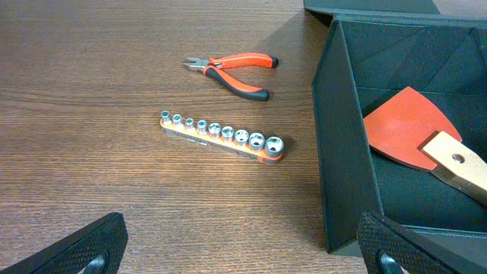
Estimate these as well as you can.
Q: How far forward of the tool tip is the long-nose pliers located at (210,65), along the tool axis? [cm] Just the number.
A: 22.4
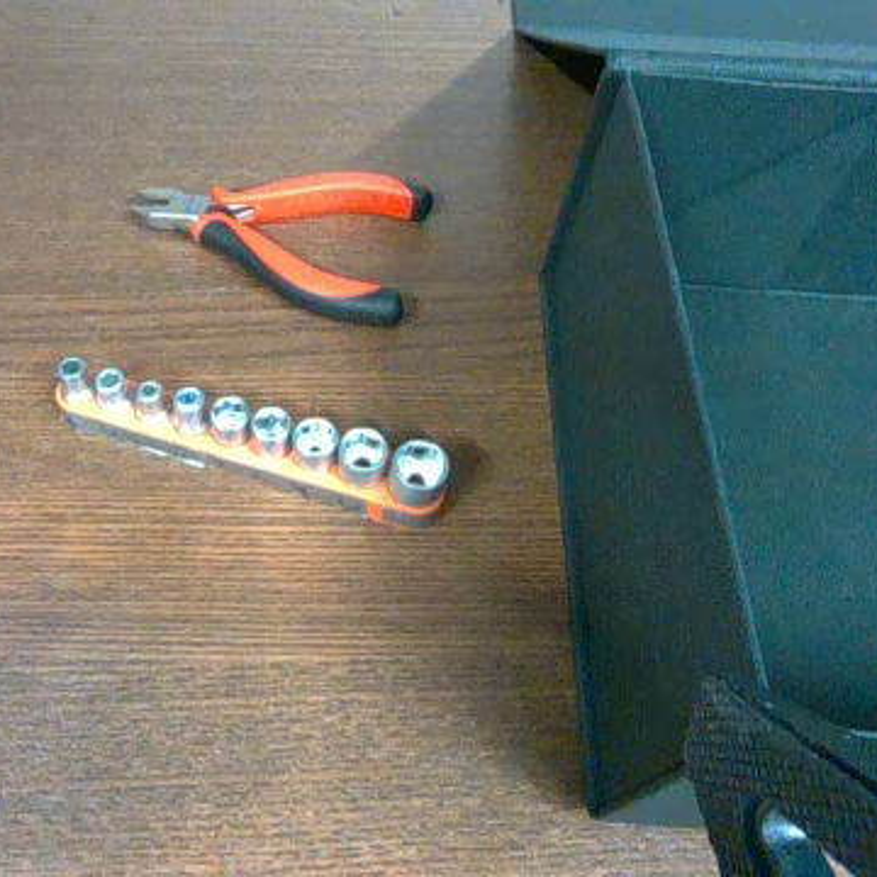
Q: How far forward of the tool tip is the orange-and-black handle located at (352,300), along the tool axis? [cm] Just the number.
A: 18.6
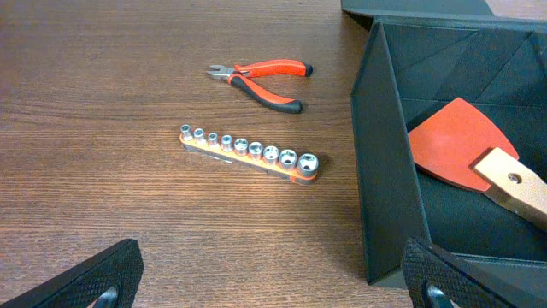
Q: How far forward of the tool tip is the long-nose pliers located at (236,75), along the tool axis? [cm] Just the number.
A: 22.0
